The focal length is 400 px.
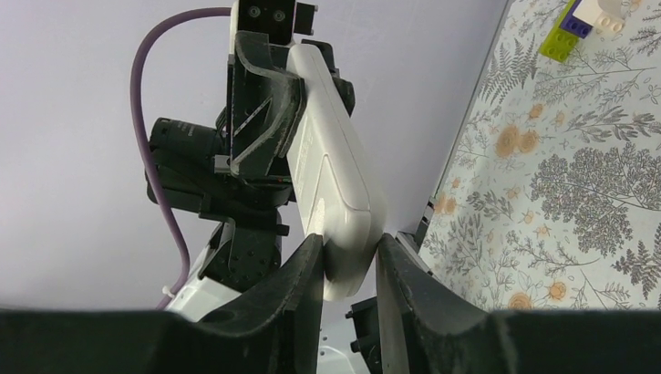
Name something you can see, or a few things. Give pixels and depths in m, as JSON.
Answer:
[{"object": "remote", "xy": [333, 177], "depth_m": 0.138}]

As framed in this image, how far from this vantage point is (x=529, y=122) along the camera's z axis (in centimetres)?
48.1

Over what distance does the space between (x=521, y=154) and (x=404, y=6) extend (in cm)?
33.6

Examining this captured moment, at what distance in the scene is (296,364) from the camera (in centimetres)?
7.1

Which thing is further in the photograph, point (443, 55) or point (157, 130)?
point (443, 55)

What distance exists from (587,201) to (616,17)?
0.185m

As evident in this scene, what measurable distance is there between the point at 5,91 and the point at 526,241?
75.0 cm

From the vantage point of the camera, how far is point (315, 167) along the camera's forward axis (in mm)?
159

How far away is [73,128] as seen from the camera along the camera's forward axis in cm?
63.5

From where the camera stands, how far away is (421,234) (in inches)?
28.25

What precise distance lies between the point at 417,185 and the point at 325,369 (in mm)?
415

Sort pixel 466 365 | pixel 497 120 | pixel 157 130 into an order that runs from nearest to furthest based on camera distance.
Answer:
pixel 466 365 → pixel 157 130 → pixel 497 120

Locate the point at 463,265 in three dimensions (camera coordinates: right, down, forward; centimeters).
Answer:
(18.7, 11.1, 54.1)

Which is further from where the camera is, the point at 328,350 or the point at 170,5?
the point at 170,5

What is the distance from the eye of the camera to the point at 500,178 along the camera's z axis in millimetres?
510

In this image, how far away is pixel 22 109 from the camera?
24.30 inches

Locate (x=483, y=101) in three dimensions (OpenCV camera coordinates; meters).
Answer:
(0.234, -0.130, 0.591)

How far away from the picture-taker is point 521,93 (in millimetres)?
508
